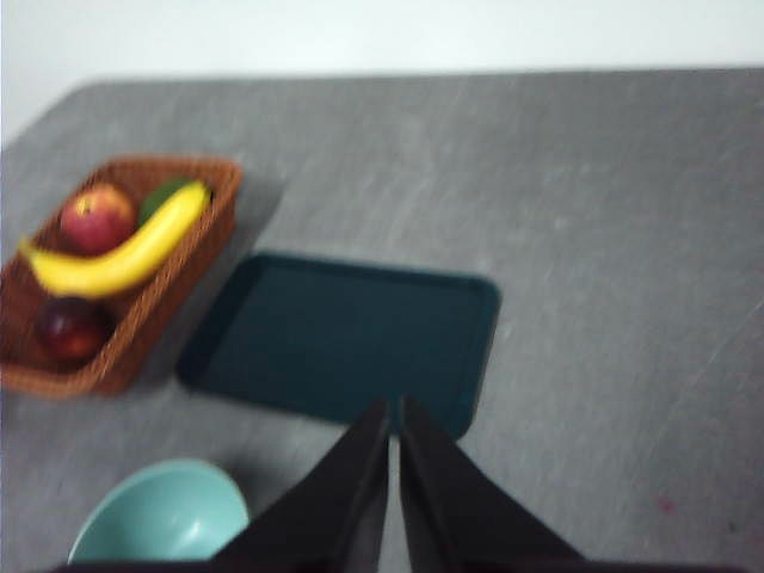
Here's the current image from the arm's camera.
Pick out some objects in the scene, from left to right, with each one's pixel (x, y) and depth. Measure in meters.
- red apple: [72, 330]; 0.471 m
- red apple: [98, 220]; 0.539 m
- yellow banana: [133, 262]; 0.516 m
- brown wicker basket: [142, 313]; 0.456 m
- green avocado: [165, 190]; 0.558 m
- teal bowl: [172, 509]; 0.389 m
- dark green tray: [321, 339]; 0.477 m

